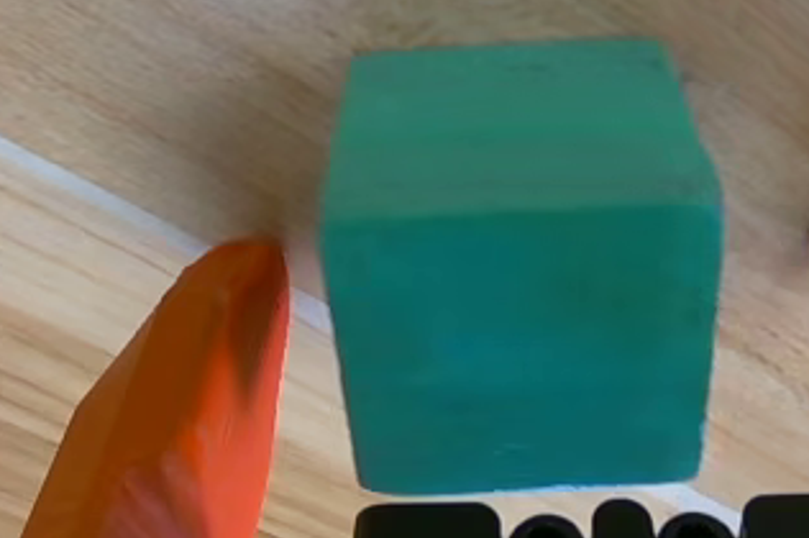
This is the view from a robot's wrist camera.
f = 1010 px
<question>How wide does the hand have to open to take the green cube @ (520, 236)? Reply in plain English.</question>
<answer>Just about 4.0 cm.</answer>
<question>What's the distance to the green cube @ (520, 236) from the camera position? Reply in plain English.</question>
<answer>Approximately 9.9 cm.</answer>
